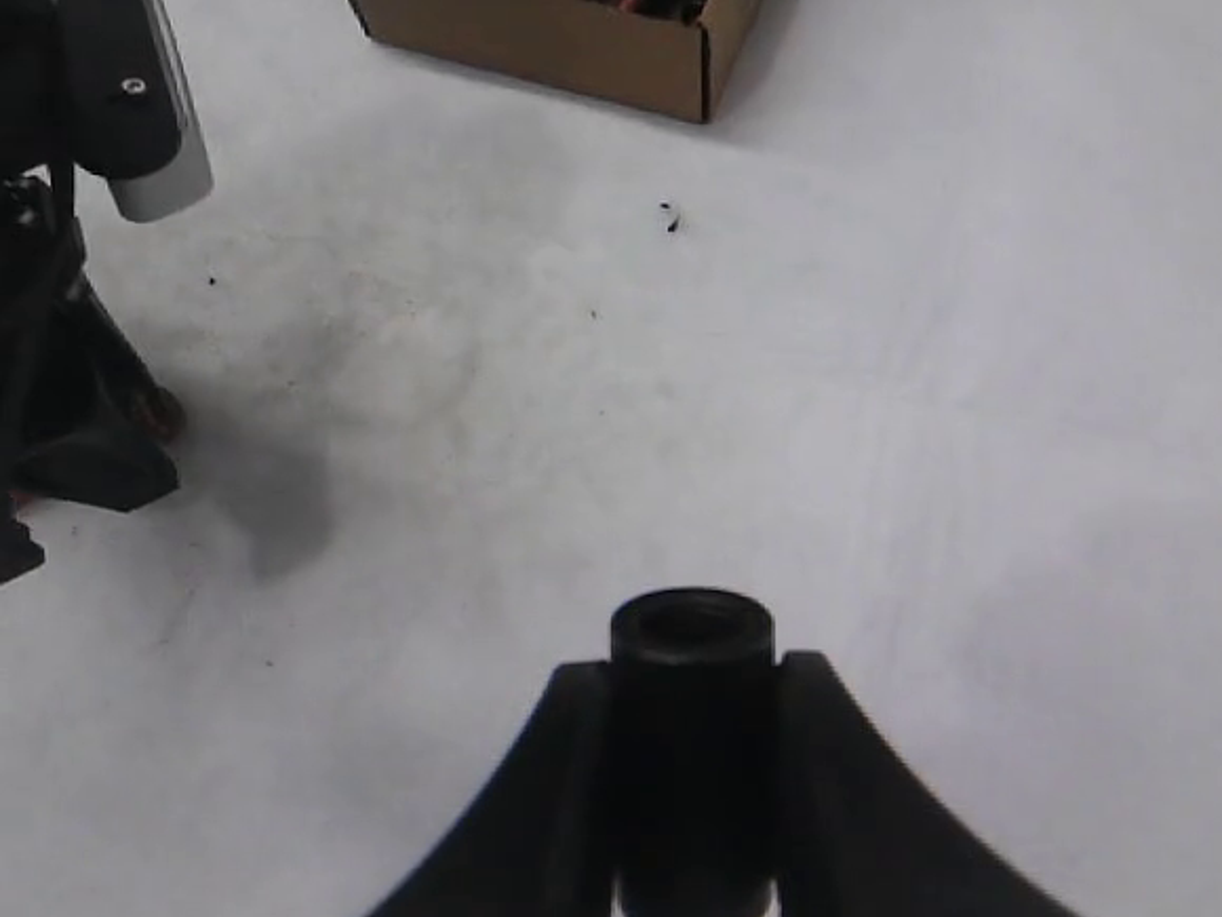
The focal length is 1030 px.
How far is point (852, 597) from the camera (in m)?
0.322
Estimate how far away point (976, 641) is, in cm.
31.5
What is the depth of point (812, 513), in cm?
33.3
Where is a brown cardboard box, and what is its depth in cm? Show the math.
Pixel: (508, 20)
Endpoints: (376, 40), (742, 40)
Size in pixels = 742 - 376 = 366 px
True size ≈ 14.6 cm
Distance from the camera = focal length · true size / size in pixels = 1030 · 14.6 / 366 = 41.1 cm
